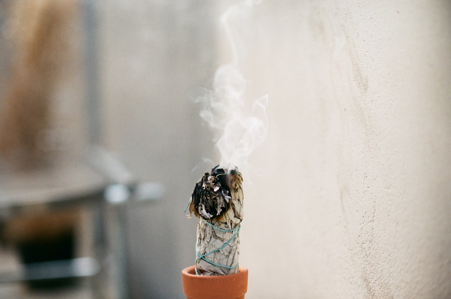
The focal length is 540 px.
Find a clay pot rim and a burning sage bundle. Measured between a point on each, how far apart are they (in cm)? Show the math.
Clay pot rim: pixel (223, 277), depth ~ 43.4 cm
Burning sage bundle: pixel (218, 220), depth ~ 44.0 cm
Offset across the image ~ 4.5 cm
Depth offset = 44.0 - 43.4 = 0.6 cm
Total distance = sqrt(offset across the image**2 + depth offset**2) = sqrt(4.5**2 + 0.6**2) = 4.5 cm
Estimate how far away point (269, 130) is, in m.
0.603
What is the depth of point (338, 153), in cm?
52.3
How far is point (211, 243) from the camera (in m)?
0.443
